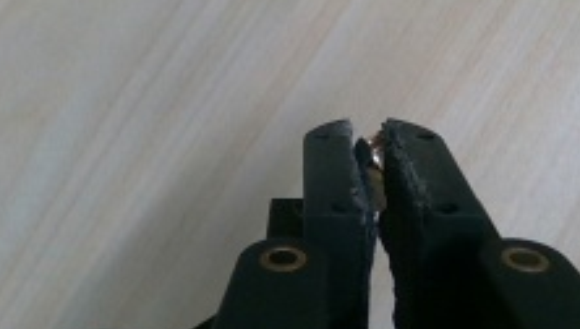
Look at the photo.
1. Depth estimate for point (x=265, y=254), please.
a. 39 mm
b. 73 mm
b.
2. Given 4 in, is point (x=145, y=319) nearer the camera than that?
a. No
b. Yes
a.
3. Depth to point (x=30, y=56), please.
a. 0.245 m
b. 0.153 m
b.
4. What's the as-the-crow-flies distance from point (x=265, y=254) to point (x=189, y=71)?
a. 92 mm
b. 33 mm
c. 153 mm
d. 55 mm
a.
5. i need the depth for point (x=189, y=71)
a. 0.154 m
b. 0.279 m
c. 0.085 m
a.
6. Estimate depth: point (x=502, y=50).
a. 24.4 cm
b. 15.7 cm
b.
